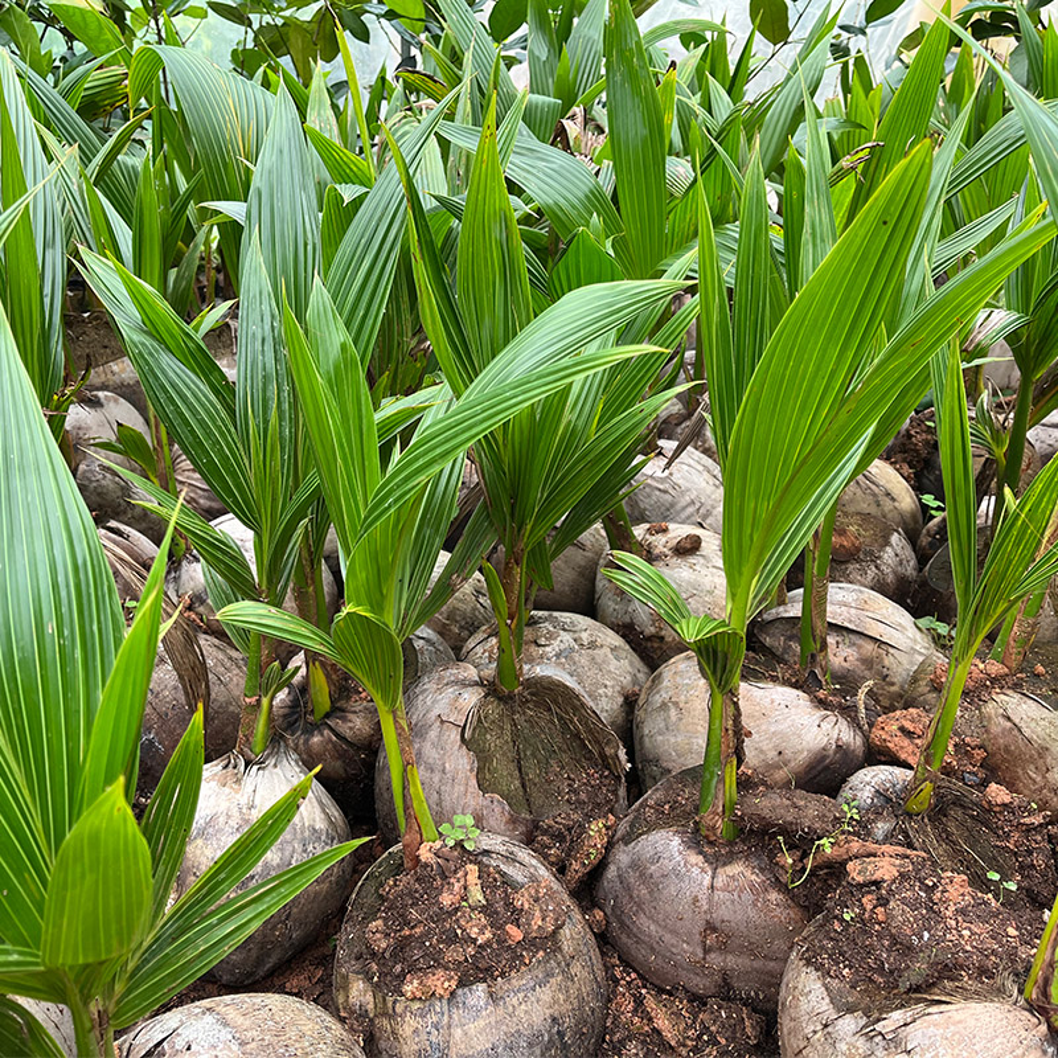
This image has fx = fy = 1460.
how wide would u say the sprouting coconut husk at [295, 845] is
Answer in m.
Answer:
Somewhere near 0.20m.
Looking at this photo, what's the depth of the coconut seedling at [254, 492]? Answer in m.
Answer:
1.33m, roughly.
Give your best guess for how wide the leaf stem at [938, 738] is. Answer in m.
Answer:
Just about 0.02m.
